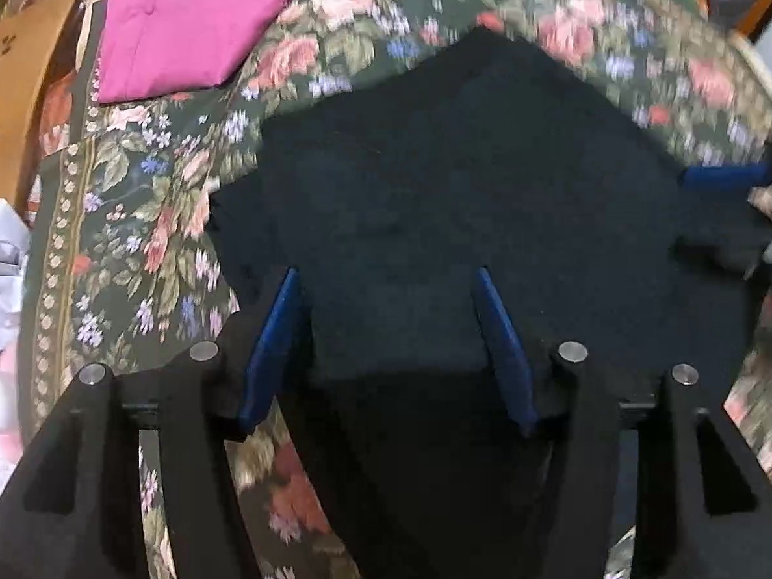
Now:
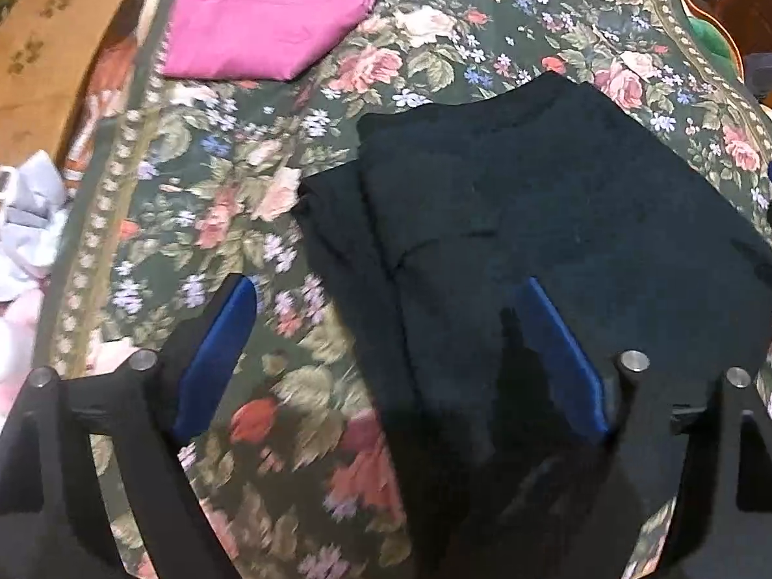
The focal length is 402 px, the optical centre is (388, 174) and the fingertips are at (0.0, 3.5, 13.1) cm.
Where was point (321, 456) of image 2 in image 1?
[260, 479]
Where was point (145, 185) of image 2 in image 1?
[92, 217]
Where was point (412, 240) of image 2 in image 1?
[309, 244]
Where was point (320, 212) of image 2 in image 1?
[225, 225]
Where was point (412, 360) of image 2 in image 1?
[331, 367]
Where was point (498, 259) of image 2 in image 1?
[417, 249]
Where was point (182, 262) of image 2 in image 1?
[133, 289]
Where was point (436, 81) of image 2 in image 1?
[355, 63]
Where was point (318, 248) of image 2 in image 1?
[230, 263]
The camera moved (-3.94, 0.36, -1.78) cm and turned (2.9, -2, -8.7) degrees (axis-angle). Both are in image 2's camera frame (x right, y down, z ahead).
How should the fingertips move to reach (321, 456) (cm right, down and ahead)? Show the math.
Same point in image 1: (260, 479)
Lens distortion: too large to triangulate
Depth ≈ 13.7 cm
Right of the camera ≈ -2.8 cm
Down from the camera ≈ 11.9 cm
From the fingertips = (right, down, depth) - fingertips = (-2.8, 11.9, 13.7) - (0.0, 3.5, 13.1) = (-2.8, 8.4, 0.6) cm
Is that point where the fingertips would close? no
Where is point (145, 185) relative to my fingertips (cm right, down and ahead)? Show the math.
Same point in image 1: (92, 217)
Lens distortion: too large to triangulate
Depth ≈ 30.0 cm
Right of the camera ≈ -20.9 cm
Down from the camera ≈ 0.9 cm
From the fingertips = (right, down, depth) - fingertips = (-20.9, 0.9, 30.0) - (0.0, 3.5, 13.1) = (-20.9, -2.6, 16.9) cm
Is that point where the fingertips would close? no
